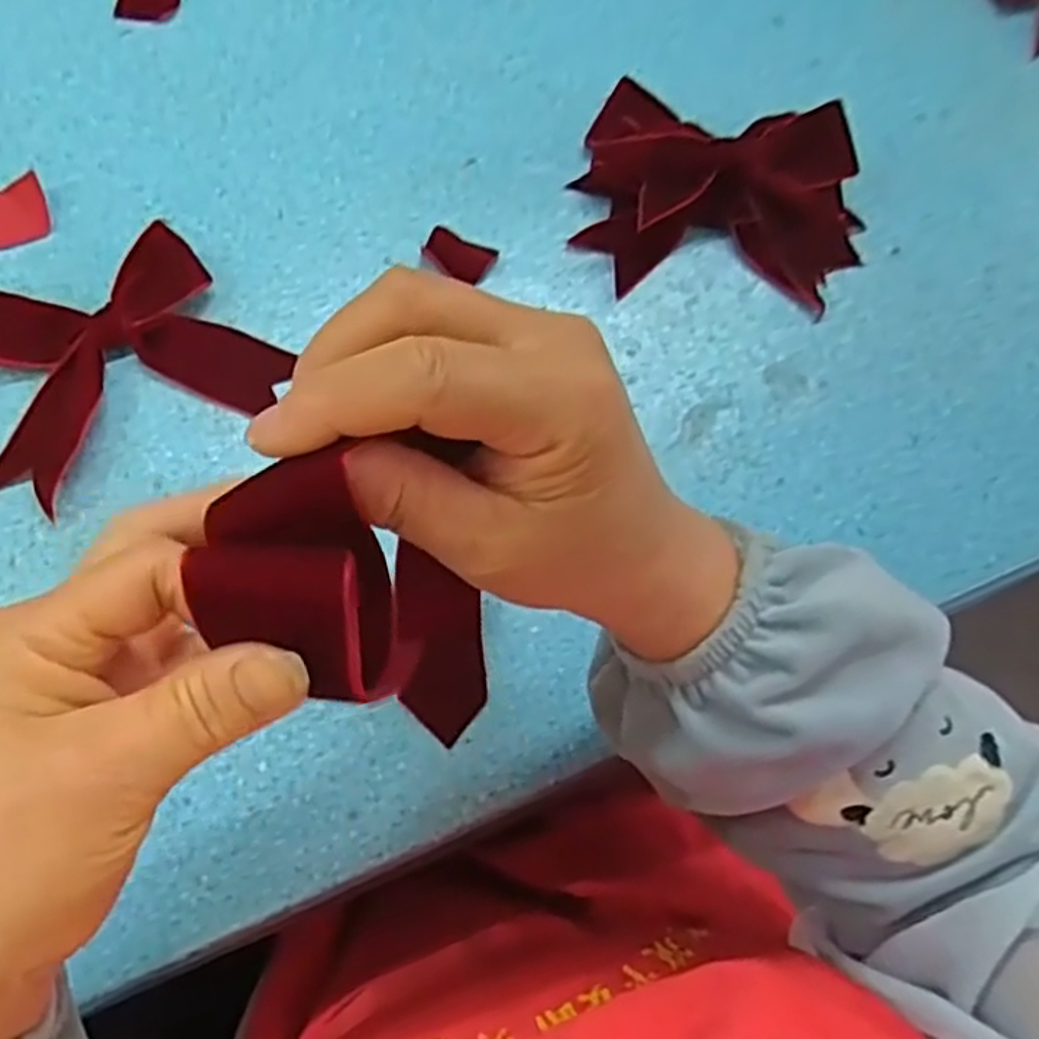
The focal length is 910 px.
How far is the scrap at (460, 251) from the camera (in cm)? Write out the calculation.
Endpoints: (425, 242), (490, 271)
Real span ≈ 3.6 cm
Span in pixels = √((490 - 425)² + (271 - 242)²) = 71 px
Depth = focal length × real span / span in pixels = 910 × 3.6 / 71 = 46.1 cm
